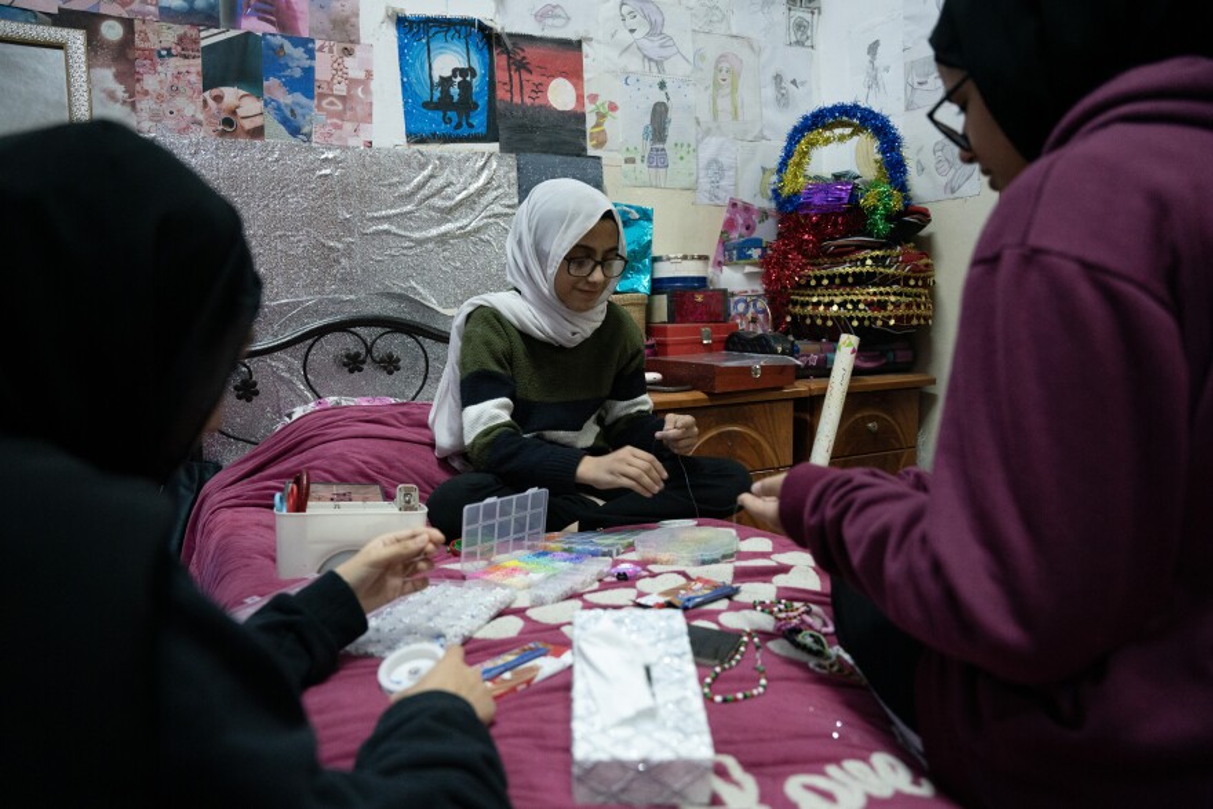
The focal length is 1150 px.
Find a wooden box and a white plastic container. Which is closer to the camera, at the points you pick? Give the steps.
Wooden box: pixel (725, 371), depth ≈ 252.2 cm
White plastic container: pixel (334, 534), depth ≈ 163.5 cm
Comparison: 163.5 < 252.2
Closer: white plastic container
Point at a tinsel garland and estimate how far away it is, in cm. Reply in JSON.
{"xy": [838, 132], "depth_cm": 298.2}
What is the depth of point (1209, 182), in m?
1.020
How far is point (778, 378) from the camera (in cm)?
262.1
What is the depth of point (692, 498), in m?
2.137
